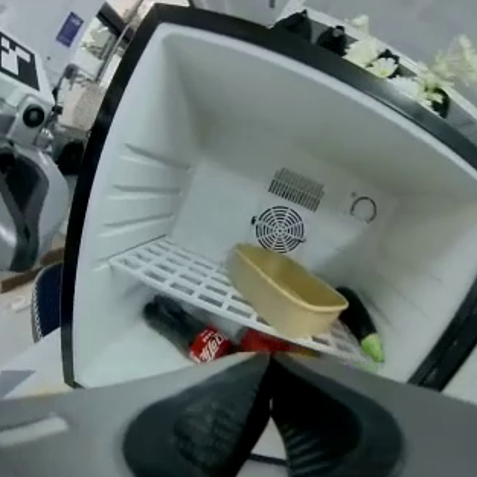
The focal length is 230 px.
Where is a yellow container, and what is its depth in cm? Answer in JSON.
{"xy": [293, 299], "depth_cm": 23.6}
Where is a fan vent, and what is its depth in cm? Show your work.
Location: (279, 229)
Endpoints: (255, 229), (304, 229)
Apparent size = 304 − 255 = 49 px
Actual size ≈ 8.4 cm
Depth = focal length × actual size / apparent size = 230 × 8.4 / 49 = 39.4 cm
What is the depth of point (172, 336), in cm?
35.7
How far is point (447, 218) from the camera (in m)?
0.250
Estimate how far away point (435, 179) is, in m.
0.223
